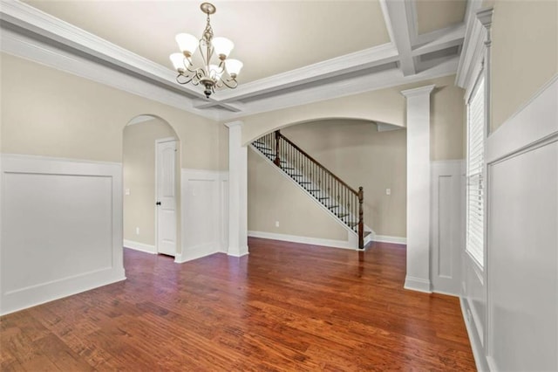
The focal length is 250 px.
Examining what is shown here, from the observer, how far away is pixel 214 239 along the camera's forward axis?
5016 millimetres

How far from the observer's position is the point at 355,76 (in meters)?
3.51

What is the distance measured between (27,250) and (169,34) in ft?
9.12

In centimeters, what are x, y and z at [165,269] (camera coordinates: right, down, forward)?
(-182, 133, 401)

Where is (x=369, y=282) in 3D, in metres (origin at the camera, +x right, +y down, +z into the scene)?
(1.24, 1.33, 3.45)

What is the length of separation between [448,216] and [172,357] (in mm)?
3237

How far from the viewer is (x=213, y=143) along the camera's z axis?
501 centimetres

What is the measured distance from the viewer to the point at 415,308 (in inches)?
106

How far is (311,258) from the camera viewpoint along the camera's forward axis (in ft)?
15.2

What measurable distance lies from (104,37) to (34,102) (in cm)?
106

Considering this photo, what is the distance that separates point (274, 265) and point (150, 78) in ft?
11.1

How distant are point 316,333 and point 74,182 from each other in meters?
3.26

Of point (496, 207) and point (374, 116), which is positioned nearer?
point (496, 207)

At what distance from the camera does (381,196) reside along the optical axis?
19.8ft

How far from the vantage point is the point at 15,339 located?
2.17 metres

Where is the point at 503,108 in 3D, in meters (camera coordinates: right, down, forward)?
(1.22, -0.42, 1.36)

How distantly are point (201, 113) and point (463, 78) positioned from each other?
4.01 m

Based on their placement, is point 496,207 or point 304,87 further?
point 304,87

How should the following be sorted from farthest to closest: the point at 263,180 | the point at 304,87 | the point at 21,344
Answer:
1. the point at 263,180
2. the point at 304,87
3. the point at 21,344

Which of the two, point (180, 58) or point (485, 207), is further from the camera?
point (180, 58)

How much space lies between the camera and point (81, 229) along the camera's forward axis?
3.15 meters

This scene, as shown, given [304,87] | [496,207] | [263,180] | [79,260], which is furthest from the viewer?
[263,180]

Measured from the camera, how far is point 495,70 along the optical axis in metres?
1.53
